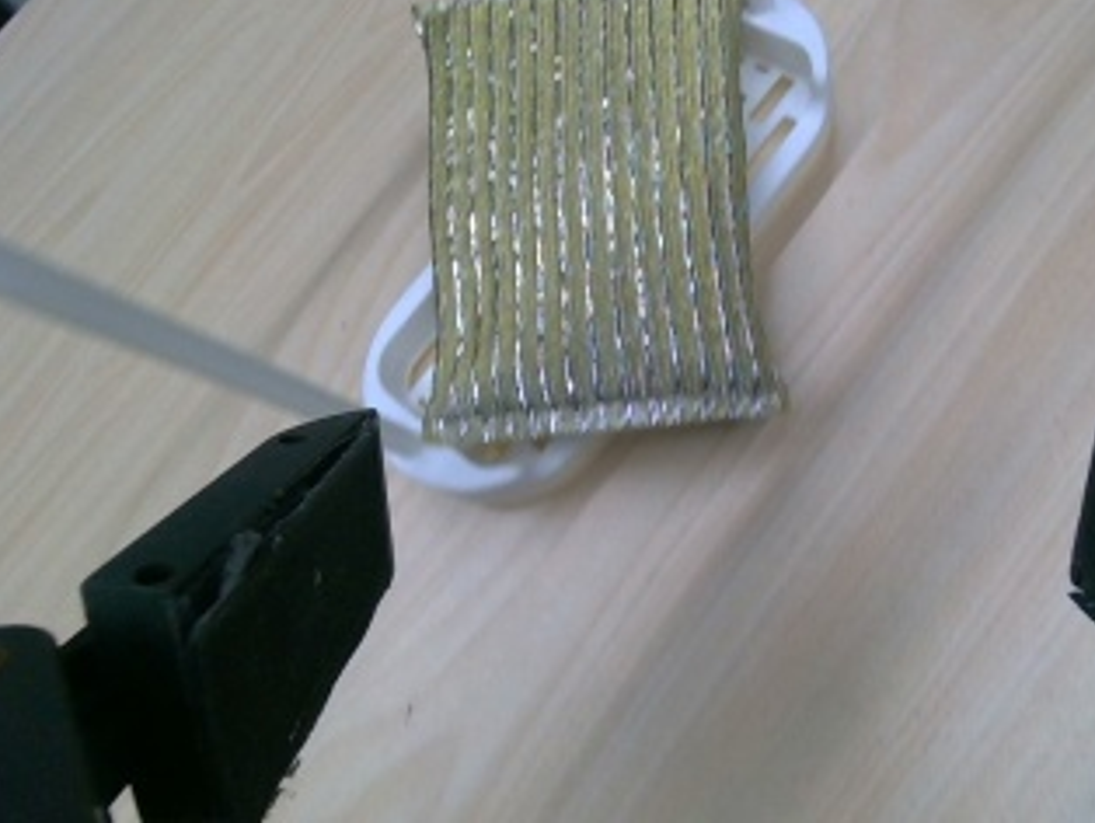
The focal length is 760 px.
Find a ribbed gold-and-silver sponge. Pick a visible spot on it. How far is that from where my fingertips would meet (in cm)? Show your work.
Where the fingertips would meet: at (727, 455), depth ≈ 11.4 cm
Ribbed gold-and-silver sponge: at (598, 322), depth ≈ 18.5 cm
Forward = object depth − fingertip depth = 18.5 − 11.4 = 7.1 cm
Right of the fingertips ≈ -2.5 cm
Down from the fingertips ≈ -2.8 cm
Total distance = √(forward² + right² + down²) = √(7.1² + (-2.5)² + (-2.8)²) = 8.0 cm
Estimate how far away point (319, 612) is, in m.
0.08
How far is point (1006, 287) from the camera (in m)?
0.20
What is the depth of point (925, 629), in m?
0.18
